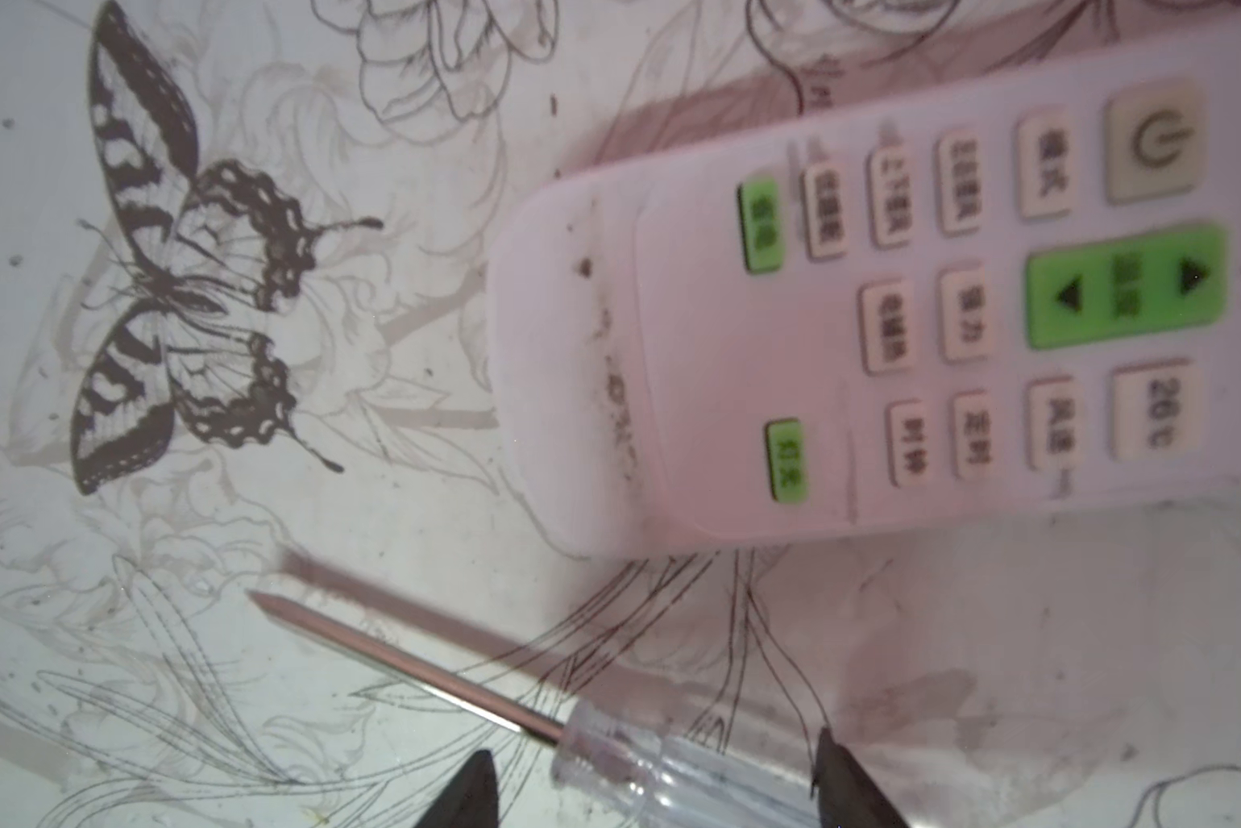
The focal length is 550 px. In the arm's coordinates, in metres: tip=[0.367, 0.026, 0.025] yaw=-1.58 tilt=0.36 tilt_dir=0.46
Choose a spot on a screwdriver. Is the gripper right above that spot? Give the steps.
Screwdriver: pixel (703, 800)
Where the gripper would land: (663, 724)
Error right in the image ≈ 0.008 m
Error up in the image ≈ -0.016 m
Image right, in the arm's axes = (cos(yaw), sin(yaw)) = (cos(-1.58), sin(-1.58)) = (-0.009, -1.000)
Image up, in the arm's axes = (-sin(yaw), cos(yaw)) = (1.000, -0.009)
Move = error right × image right + error up × image up = 0.008 × (-0.009, -1.000) + (-0.016) × (1.000, -0.009) = (-0.016, -0.008) m
New position = tip + move = (0.367, 0.026) + (-0.016, -0.008) = (0.351, 0.018) m
Length of the move = √((-0.016)² + (-0.008)²) = 0.018 m
Lined up (within 0.02 m)? 0.018 < 0.02, so yes
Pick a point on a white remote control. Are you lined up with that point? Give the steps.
White remote control: pixel (1085, 280)
Where the gripper would land: (663, 724)
Error right in the image ≈ 0.056 m
Error up in the image ≈ 0.076 m
Image right, in the arm's axes = (cos(yaw), sin(yaw)) = (cos(-1.58), sin(-1.58)) = (-0.009, -1.000)
Image up, in the arm's axes = (-sin(yaw), cos(yaw)) = (1.000, -0.009)
Move = error right × image right + error up × image up = 0.056 × (-0.009, -1.000) + 0.076 × (1.000, -0.009) = (0.075, -0.057) m
New position = tip + move = (0.367, 0.026) + (0.075, -0.057) = (0.442, -0.031) m
Length of the move = √(0.075² + (-0.057)²) = 0.094 m
Lined up (within 0.02 m)? 0.094 ≥ 0.02, so no
